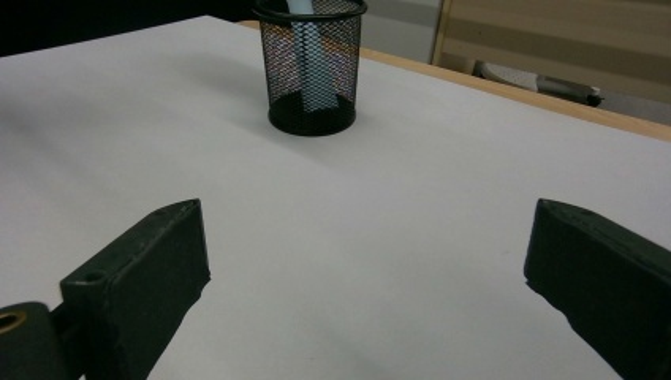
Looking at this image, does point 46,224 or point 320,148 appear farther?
point 320,148

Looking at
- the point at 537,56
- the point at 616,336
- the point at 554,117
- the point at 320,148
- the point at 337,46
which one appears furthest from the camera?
the point at 537,56

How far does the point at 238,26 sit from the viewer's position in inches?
22.43

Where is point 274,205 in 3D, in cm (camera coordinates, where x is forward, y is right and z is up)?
(23.3, -4.1, -1.1)

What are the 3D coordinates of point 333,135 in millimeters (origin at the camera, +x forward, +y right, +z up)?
(304, -2, 48)

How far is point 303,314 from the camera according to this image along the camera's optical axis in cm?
17.1

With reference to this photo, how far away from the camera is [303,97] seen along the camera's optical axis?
282 mm

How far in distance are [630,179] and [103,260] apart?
0.338 metres

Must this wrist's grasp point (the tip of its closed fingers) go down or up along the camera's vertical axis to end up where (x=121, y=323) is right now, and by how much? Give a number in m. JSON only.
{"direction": "down", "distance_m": 0.017}

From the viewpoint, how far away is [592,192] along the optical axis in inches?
9.87

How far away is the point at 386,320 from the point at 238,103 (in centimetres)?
26.6

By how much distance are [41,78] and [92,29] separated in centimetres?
43.2

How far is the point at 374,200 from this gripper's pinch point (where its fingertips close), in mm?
127

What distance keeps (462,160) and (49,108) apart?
38.7 centimetres

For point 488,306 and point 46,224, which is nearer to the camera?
point 488,306

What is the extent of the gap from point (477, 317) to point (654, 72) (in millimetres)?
1348

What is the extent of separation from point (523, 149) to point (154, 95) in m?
0.362

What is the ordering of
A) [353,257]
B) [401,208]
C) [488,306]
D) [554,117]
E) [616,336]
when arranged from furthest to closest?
[554,117] → [401,208] → [353,257] → [488,306] → [616,336]

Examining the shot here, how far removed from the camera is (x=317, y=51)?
0.259 meters

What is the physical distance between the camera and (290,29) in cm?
24.9

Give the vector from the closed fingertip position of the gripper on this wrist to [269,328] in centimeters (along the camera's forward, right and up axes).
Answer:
(5.2, -4.0, -6.0)

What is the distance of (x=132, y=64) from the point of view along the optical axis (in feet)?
1.392

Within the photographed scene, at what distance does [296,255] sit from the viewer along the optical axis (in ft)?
0.653

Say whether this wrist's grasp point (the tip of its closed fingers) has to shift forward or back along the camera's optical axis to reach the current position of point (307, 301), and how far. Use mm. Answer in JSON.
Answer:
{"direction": "forward", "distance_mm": 64}

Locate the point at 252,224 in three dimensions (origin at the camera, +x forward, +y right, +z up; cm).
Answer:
(21.8, -5.2, -2.2)

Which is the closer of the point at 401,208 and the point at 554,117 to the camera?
the point at 401,208

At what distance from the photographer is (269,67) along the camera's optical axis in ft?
0.927
